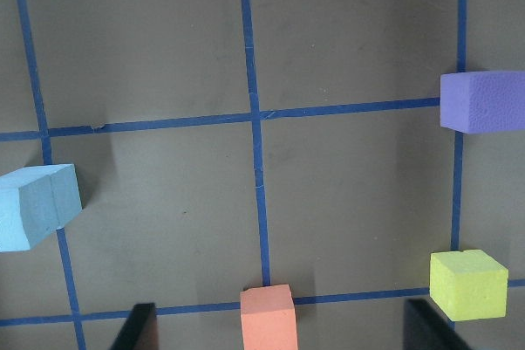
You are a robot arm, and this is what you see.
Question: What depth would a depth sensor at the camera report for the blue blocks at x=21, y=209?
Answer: Depth: 36.5cm.

